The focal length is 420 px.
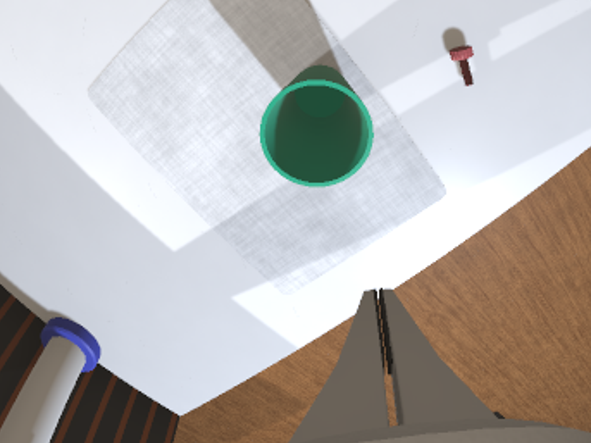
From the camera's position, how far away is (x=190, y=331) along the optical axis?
0.497m

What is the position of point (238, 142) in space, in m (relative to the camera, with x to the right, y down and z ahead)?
(-0.051, -0.069, 0.368)

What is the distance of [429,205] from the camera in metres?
0.387

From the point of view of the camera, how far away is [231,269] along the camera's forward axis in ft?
1.451

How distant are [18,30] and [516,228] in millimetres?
1292

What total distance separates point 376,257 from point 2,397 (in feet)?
1.637

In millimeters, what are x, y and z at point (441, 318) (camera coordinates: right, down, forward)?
(500, 338, 1375)

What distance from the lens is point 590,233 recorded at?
3.827 feet

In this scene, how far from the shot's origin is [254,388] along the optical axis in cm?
163.0

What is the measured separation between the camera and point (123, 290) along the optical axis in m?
0.471

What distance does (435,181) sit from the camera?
1.226 ft

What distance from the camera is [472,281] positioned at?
128.8 cm

